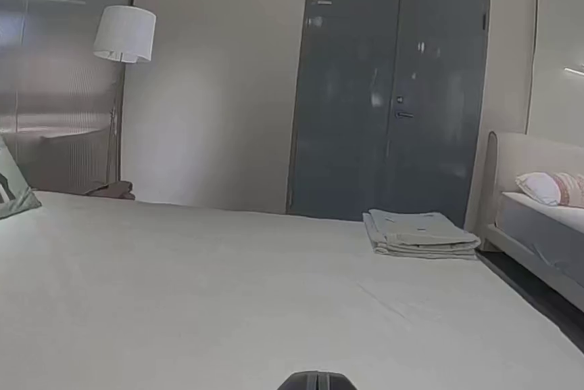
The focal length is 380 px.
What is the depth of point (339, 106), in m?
2.773
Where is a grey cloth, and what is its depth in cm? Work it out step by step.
Pixel: (424, 235)
Edges: (366, 231), (476, 238)
Size in the image = sqrt((476 - 366)^2 + (238 - 231)^2) = 110 px
Actual size ≈ 31.9 cm
Depth = focal length * actual size / size in the image = 380 * 31.9 / 110 = 110.2 cm
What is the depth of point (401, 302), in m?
0.730
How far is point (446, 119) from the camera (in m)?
2.823
